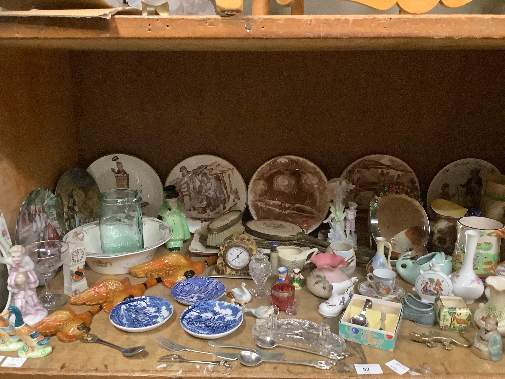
The serving fork at (218, 355) to the orange bird figurine at (111, 292), how far? No need to be exact. Reply in plain English.
Answer:
My estimate is 29 cm.
At what distance from the camera does the ceramic wash bowl at (120, 259) appear? No need to be exact. Reply in plain English.
Answer:
I'd estimate 126 cm.
Say whether the serving fork at (218, 355) sits closer to the lens than the orange bird figurine at (111, 292) does. Reply YES or NO.
Answer:
YES
